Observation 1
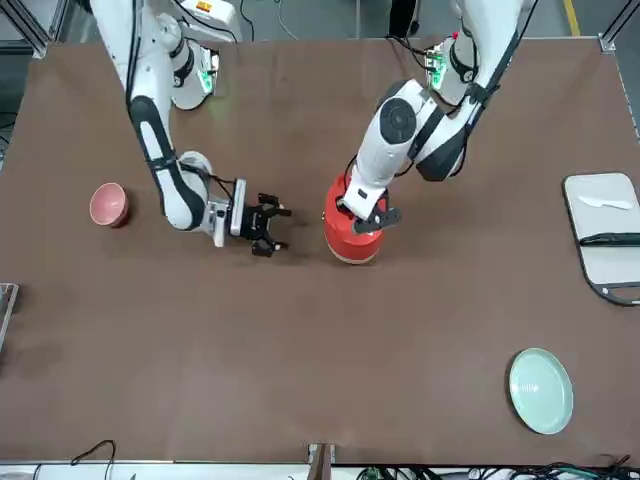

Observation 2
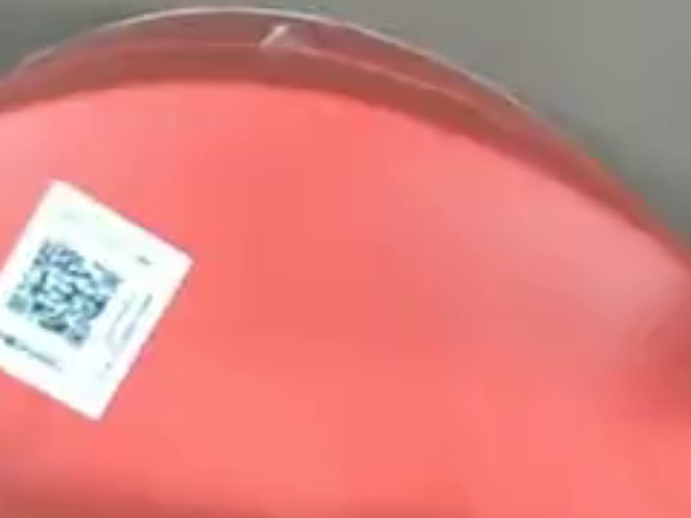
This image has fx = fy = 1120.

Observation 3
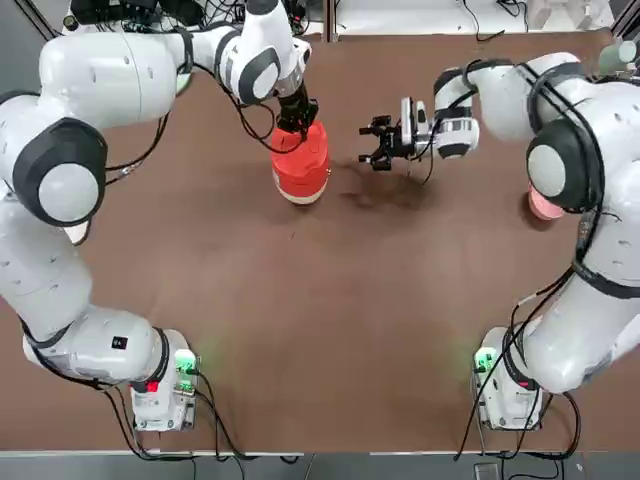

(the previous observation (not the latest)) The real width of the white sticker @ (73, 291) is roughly 2.0 cm.
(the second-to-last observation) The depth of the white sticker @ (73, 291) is 14.5 cm.
